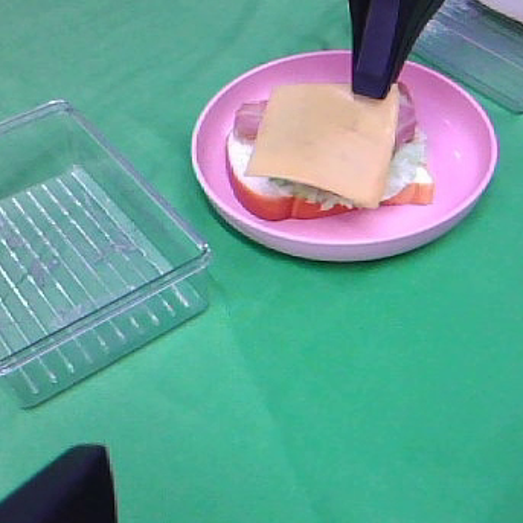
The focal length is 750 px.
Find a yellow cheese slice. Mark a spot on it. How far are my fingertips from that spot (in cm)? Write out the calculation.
Where the fingertips would meet: at (325, 493), depth ≈ 12.1 cm
Yellow cheese slice: at (324, 137), depth ≈ 49.2 cm
Forward = object depth - fingertip depth = 49.2 - 12.1 = 37.1 cm
Right of the fingertips ≈ -0.1 cm
Down from the fingertips ≈ -13.5 cm
Distance = sqrt(forward^2 + right^2 + down^2) = sqrt(37.1^2 + (-0.1)^2 + (-13.5)^2) = 39.5 cm
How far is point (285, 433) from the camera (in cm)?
40.7
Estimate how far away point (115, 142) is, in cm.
56.9
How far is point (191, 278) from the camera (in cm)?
43.2
